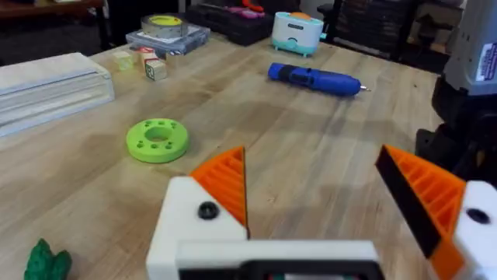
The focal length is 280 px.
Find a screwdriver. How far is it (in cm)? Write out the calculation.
Pixel: (315, 78)
Endpoints: (268, 70), (361, 89)
Size in pixels = √((361 − 268)² + (89 − 70)²) = 95 px
Physical size ≈ 20.8 cm
Distance = focal length × physical size / size in pixels = 280 × 20.8 / 95 = 61.3 cm
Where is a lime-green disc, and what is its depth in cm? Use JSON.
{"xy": [158, 140], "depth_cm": 43.3}
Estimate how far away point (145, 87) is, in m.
0.557
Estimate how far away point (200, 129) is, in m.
0.470
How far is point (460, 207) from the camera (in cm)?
11.5
